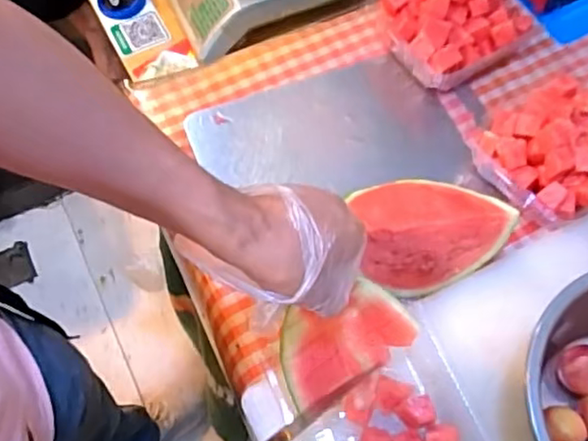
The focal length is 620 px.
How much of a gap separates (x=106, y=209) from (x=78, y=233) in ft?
0.359

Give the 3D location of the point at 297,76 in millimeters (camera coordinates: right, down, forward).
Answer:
(5, -179, 777)

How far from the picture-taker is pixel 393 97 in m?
0.751

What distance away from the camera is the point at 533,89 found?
2.429 feet

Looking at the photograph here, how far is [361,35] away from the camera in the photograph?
0.801 m

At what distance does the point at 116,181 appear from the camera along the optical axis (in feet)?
1.161

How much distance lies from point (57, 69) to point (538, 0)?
0.650 metres

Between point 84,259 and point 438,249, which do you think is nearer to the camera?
point 438,249

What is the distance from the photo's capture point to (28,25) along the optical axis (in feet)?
1.074

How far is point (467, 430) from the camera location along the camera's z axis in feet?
1.800

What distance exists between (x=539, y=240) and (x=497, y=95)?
205 mm

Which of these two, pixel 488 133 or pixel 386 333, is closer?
pixel 386 333

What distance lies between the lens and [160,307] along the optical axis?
1.494 m

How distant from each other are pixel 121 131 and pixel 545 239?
0.474m

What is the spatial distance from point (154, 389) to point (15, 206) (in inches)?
24.67

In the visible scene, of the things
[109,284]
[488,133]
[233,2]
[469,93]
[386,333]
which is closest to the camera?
[386,333]

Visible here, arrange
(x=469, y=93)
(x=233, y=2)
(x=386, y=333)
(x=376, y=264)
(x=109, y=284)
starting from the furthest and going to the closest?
(x=109, y=284), (x=233, y=2), (x=469, y=93), (x=376, y=264), (x=386, y=333)

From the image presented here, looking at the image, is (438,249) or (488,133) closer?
(438,249)

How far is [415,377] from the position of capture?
0.584 metres

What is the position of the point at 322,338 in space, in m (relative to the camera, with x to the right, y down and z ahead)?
(0.024, 0.098, 0.518)

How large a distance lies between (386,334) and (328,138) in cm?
27.8

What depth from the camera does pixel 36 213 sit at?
1627 millimetres

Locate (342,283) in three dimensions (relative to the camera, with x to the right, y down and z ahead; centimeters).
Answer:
(3.4, 4.4, 43.7)
